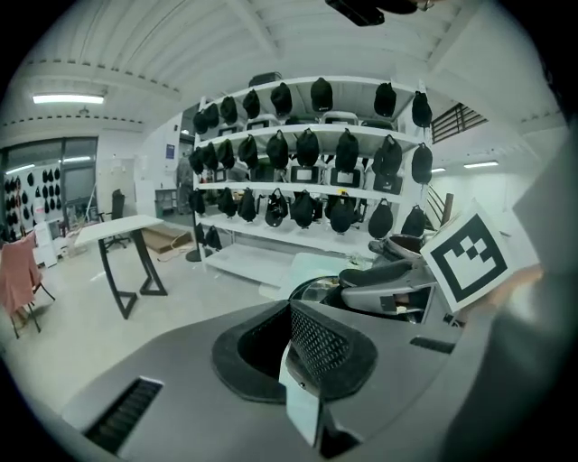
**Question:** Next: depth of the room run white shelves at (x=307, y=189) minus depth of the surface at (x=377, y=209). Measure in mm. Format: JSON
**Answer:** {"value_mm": 144}

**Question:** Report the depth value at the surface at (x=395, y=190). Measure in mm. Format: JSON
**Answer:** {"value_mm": 888}

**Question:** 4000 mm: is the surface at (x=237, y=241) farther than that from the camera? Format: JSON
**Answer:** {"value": false}

